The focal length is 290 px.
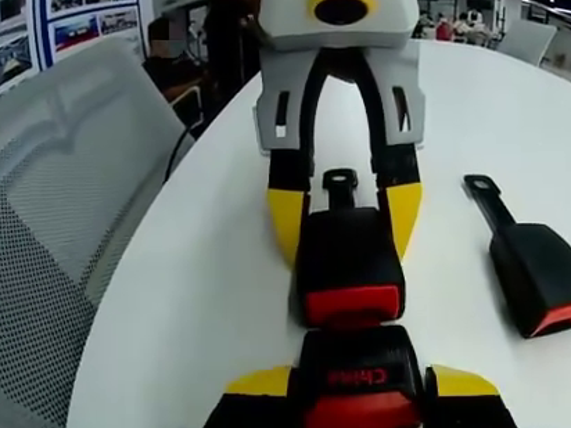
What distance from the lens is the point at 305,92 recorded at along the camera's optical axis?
0.158 meters

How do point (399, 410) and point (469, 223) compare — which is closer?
point (399, 410)

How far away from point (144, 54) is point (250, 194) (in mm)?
2097

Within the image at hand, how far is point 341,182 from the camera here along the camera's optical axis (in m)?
0.229

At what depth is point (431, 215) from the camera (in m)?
0.193

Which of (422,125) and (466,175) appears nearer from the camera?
(422,125)

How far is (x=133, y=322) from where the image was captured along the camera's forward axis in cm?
16.5

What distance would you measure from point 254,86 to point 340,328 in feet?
1.929

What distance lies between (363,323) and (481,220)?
5.06 inches

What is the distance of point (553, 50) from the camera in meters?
3.010

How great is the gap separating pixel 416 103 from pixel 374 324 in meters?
0.124

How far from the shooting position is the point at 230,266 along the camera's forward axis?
18.9 centimetres

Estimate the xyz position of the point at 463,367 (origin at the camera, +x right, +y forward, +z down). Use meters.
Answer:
(0.082, 0.106, 0.073)

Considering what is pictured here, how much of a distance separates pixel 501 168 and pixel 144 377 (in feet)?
1.110

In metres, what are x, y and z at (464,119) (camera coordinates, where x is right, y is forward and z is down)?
(0.236, 0.332, -0.136)

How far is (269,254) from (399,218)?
86 mm

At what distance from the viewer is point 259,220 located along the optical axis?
0.221 metres

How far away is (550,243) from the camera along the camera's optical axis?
0.116 metres

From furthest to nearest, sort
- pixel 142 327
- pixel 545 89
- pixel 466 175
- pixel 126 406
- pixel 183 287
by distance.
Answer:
pixel 545 89 → pixel 466 175 → pixel 183 287 → pixel 142 327 → pixel 126 406

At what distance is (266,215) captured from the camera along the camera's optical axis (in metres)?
0.224

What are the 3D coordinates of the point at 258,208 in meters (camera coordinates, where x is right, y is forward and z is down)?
(-0.022, 0.234, -0.005)

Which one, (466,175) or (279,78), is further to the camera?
(466,175)

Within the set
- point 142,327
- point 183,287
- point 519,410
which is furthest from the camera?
point 183,287
